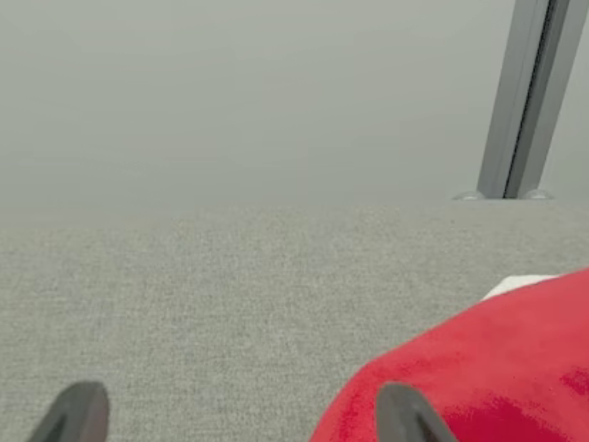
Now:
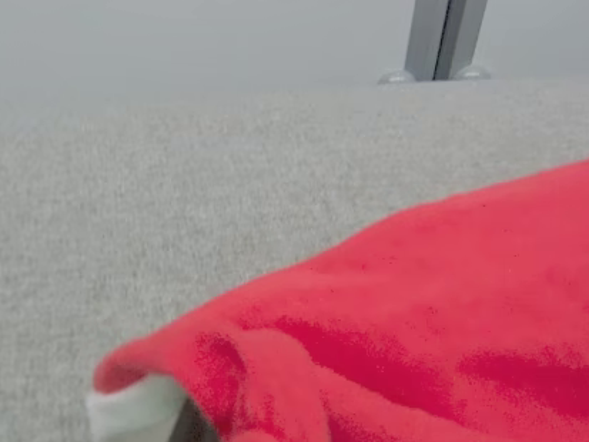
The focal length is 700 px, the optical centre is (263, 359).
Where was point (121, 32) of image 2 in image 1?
[235, 151]
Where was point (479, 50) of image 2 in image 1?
[544, 178]
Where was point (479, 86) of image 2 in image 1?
[538, 205]
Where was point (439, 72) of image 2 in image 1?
[509, 192]
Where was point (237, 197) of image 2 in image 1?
[342, 274]
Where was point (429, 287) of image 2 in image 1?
[485, 325]
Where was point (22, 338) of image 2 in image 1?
[189, 356]
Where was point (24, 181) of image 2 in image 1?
[181, 255]
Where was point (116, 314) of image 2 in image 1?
[255, 345]
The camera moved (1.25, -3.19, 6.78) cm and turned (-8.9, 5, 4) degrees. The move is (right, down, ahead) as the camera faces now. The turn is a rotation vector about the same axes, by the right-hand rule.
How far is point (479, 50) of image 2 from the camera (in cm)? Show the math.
Same point in image 1: (544, 178)
Lens distortion: small
Corrected for the turn = (544, 178) rotated by (8.9, -5, -4) degrees = (471, 46)
Parallax in x = 471 - 479 = -8 px, too small to triangulate
Estimated depth ≈ 59.5 cm
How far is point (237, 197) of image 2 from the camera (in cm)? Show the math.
Same point in image 1: (342, 274)
Lens distortion: small
Corrected for the turn = (342, 274) rotated by (8.9, -5, -4) degrees = (272, 158)
Parallax in y = 158 - 197 = -39 px
Pixels from centre = 158 - 359 = -201 px
Depth = (focal length · move down - pixels from centre · move ahead) / parallax = (700 · (-3.19) - (-201) · 6.78) / (-39) = (-2233 - (-1362.78)) / (-39) = -870.22 / (-39) = 22.3 cm
